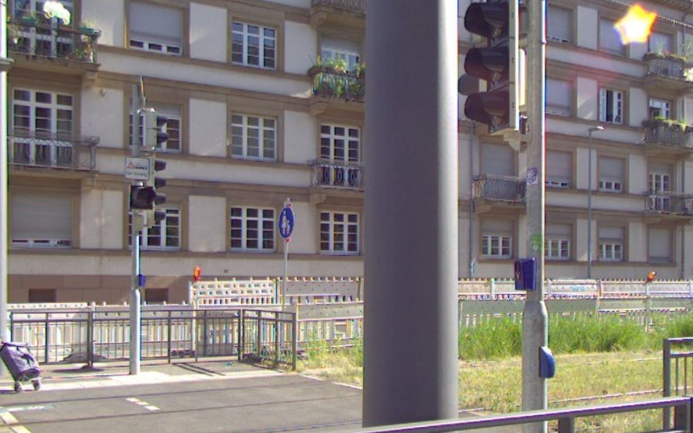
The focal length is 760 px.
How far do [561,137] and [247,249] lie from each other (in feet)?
54.4

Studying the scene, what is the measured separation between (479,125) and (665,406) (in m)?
5.33

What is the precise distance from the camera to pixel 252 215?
27265 mm

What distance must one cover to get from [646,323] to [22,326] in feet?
51.0

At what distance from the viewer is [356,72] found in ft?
9.09

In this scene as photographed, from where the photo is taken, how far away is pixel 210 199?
26.4 m

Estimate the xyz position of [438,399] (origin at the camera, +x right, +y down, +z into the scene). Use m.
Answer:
(1.13, 2.17, 9.37)

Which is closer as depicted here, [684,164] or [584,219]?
[584,219]

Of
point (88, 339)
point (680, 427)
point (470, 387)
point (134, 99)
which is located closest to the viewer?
point (680, 427)

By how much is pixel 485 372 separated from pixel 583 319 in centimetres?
815

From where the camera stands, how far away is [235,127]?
27.8 meters

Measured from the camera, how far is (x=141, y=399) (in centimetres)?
914

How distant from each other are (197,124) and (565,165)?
18.1 m

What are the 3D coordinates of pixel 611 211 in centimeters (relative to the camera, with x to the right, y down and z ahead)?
(1265, -16, 3727)

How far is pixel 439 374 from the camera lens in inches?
450

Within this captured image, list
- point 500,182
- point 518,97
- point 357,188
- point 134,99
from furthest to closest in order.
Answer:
point 500,182 > point 134,99 > point 518,97 > point 357,188

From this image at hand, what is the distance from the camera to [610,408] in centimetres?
873

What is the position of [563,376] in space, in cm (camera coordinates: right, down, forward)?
(312, 222, 1102)

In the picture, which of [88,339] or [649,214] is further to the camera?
[649,214]

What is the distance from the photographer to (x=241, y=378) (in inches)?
434

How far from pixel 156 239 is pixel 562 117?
65.2 feet

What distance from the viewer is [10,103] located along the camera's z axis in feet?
77.9

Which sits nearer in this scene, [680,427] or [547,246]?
[680,427]
